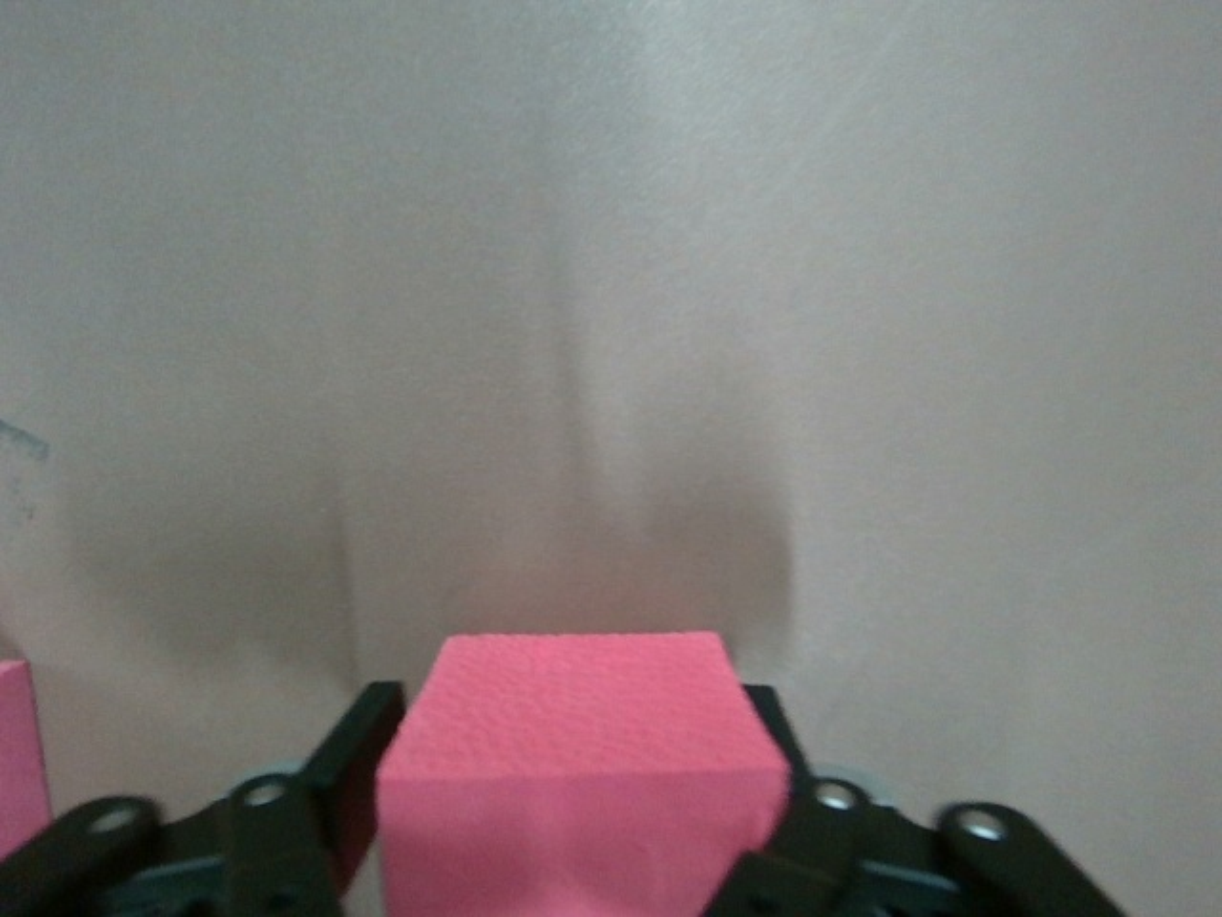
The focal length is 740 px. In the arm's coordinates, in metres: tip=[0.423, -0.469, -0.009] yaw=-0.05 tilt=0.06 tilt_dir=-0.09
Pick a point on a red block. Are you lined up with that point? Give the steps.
Red block: pixel (583, 767)
Going straight down, the gripper lands at: (570, 743)
Gap right in the image ≈ 0.003 m
Gap up in the image ≈ 0.025 m, ignoring height (the point only appears below the landing spot because of the viewpoint)
Image right, in the arm's axes = (cos(yaw), sin(yaw)) = (cos(-0.05), sin(-0.05)) = (0.999, -0.050)
Image up, in the arm's axes = (-sin(yaw), cos(yaw)) = (0.050, 0.999)
Move = gap right × image right + gap up × image up = 0.003 × (0.999, -0.050) + 0.025 × (0.050, 0.999) = (0.004, 0.025) m
New position = tip + move = (0.423, -0.469) + (0.004, 0.025) = (0.427, -0.444) m
Distance to move = √(0.004² + 0.025²) = 0.025 m
Lined up (within 0.02 m)? 0.025 ≥ 0.02, so no
